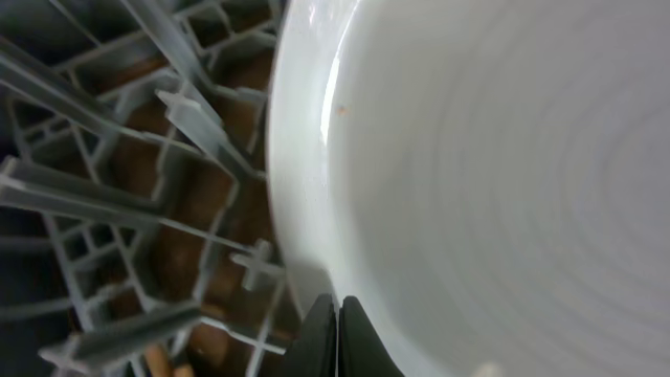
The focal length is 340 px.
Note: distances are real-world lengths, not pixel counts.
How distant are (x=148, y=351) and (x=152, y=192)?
0.259ft

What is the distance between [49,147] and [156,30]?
0.329ft

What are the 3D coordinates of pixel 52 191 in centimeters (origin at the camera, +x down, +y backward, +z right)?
(0.1, -10.4, -8.6)

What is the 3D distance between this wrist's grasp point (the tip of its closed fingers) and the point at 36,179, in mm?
95

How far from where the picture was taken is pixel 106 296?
0.541ft

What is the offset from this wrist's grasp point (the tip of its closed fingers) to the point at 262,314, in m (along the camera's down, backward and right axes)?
(0.029, -0.074, -0.035)

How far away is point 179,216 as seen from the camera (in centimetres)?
18.2

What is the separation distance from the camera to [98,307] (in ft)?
0.54

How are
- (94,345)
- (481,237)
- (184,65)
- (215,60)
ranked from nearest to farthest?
(94,345)
(481,237)
(184,65)
(215,60)

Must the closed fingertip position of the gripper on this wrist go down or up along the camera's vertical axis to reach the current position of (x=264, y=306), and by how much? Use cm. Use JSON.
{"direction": "down", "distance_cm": 2.5}

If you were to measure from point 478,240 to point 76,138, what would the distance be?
202 millimetres

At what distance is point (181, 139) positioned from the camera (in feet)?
0.57

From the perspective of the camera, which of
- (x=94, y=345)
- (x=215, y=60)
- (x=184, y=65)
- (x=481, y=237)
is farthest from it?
(x=215, y=60)

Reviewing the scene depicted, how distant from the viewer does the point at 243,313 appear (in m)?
0.17

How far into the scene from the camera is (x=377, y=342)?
0.07 meters

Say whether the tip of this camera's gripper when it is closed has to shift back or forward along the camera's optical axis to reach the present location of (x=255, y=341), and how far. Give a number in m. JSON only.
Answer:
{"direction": "forward", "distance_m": 0.055}

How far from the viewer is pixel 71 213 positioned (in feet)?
0.39

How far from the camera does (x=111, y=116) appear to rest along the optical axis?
0.17 m

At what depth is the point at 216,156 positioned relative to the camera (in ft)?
0.44

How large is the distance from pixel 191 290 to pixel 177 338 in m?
0.02

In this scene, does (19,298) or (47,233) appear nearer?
(19,298)

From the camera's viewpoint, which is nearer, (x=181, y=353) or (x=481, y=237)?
(x=481, y=237)

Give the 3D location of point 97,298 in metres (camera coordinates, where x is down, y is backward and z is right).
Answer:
(0.054, -0.163, -0.113)

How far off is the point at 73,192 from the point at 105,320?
87 mm

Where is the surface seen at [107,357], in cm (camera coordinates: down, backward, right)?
(4.7, -9.2, -6.2)

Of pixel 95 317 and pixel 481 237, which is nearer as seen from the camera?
pixel 481 237

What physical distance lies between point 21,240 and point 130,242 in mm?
44
